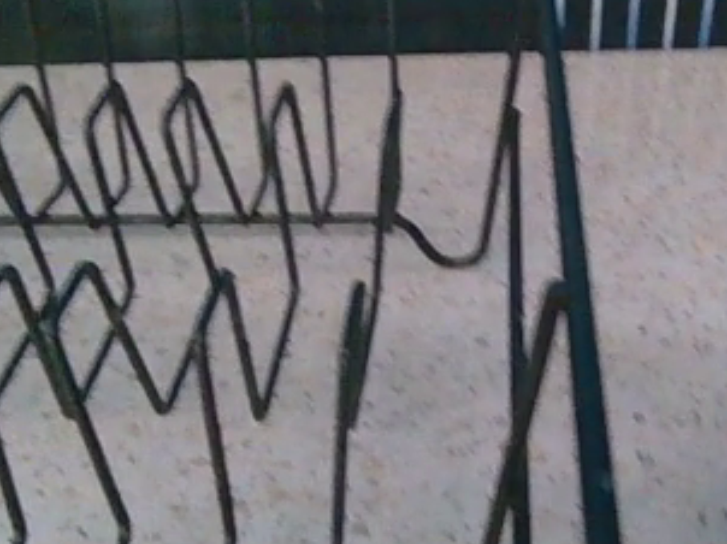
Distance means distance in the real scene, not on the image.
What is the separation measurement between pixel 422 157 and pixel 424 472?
0.167 metres

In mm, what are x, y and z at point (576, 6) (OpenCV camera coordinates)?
(105, -131, 454)

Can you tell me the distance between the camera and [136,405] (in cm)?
30.5

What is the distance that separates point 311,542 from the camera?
0.850 feet

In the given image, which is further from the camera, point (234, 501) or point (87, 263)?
point (87, 263)

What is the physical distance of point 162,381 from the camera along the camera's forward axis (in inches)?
12.31

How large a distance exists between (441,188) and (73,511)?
0.184 meters

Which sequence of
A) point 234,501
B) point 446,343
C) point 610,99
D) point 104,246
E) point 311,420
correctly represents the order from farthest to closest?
point 610,99 > point 104,246 > point 446,343 > point 311,420 > point 234,501

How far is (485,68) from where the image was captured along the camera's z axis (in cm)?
45.9

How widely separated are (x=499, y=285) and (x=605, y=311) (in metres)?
0.039

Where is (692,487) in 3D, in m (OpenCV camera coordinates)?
(0.094, 0.062, 0.258)

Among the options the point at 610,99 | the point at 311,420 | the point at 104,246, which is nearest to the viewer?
the point at 311,420

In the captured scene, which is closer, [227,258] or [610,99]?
[227,258]

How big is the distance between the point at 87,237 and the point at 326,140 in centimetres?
10.6

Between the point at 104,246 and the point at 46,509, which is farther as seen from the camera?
the point at 104,246

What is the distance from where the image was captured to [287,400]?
300 mm

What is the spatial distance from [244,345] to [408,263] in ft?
0.236

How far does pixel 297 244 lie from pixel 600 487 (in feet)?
0.825

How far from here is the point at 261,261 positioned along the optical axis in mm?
356

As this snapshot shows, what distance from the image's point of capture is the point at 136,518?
0.891ft

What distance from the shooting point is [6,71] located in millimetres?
493

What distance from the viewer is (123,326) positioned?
31.1 centimetres

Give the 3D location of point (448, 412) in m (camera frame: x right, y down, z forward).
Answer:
(0.027, 0.043, 0.290)
